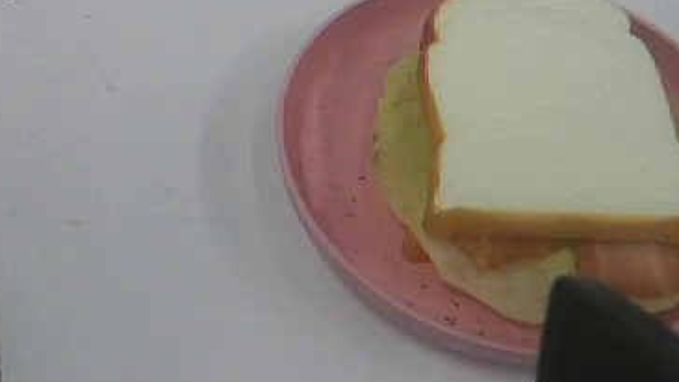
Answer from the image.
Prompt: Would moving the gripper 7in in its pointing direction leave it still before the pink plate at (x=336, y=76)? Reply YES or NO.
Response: YES

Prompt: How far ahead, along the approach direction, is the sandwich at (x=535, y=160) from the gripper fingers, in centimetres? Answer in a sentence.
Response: Along where the gripper points, the separation between its tips and the sandwich at (x=535, y=160) is 23.9cm.

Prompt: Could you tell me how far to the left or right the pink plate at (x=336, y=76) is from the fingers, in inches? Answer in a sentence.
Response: To be in line with the pink plate at (x=336, y=76), the fingertips should slide 1.6in right.

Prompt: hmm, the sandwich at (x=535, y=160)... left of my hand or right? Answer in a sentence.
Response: Relative to my fingers, the sandwich at (x=535, y=160) is on my right.

